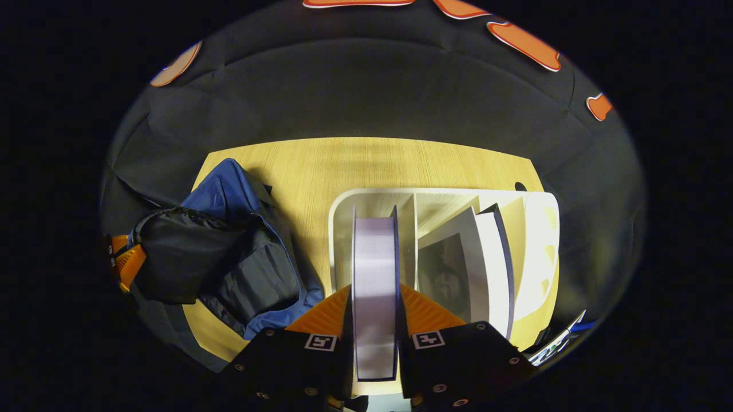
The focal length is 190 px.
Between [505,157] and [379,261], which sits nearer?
[379,261]

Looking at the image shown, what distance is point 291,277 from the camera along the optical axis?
11.72 inches

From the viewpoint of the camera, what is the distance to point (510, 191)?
0.193 metres

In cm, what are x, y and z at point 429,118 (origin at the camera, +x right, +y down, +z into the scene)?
(13.9, -23.0, 34.4)

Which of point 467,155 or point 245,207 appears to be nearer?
point 245,207

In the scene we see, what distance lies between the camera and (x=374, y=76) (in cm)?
22.8

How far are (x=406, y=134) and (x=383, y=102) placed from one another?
144mm

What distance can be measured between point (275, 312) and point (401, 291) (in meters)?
0.285

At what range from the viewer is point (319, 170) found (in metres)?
0.416

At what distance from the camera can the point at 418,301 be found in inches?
4.38

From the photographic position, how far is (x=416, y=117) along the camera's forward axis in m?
0.345

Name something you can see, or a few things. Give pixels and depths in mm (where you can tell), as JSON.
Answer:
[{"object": "white bookshelf", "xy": [343, 229]}, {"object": "bag", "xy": [229, 199], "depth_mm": 281}]

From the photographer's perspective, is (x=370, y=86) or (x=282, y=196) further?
(x=282, y=196)

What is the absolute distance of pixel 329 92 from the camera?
0.276m

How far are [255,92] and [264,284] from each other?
16.98 inches

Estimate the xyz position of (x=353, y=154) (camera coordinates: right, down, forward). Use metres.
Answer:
(-0.034, -0.155, 0.431)

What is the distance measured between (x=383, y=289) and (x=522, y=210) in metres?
0.225

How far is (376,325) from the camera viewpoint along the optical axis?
108 millimetres
